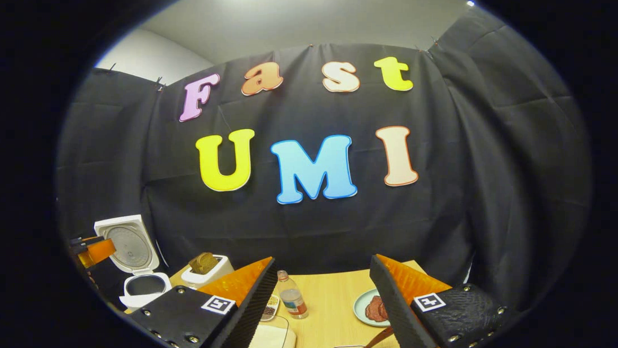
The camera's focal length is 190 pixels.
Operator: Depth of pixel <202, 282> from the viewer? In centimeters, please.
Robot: The depth is 40.0 centimeters.
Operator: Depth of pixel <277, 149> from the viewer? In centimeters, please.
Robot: The depth is 82.1 centimeters.
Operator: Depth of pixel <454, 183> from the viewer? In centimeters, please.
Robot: The depth is 69.7 centimeters.
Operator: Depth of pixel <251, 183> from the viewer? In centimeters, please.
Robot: The depth is 82.1 centimeters.
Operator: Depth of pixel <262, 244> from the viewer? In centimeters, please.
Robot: The depth is 80.2 centimeters.
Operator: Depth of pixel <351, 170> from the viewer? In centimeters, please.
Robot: The depth is 79.0 centimeters.
